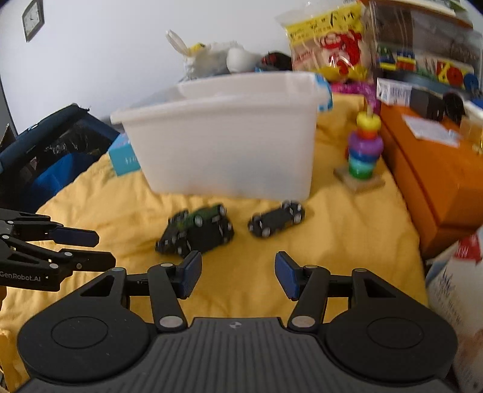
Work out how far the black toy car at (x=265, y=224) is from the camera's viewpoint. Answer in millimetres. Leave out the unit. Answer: 246
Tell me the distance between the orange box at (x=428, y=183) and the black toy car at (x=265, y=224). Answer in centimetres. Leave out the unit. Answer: 20.3
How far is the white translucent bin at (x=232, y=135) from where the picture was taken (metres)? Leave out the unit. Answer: 0.236
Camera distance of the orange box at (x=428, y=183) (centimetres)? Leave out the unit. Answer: 19.2
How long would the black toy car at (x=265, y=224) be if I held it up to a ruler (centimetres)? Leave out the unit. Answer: 6.6
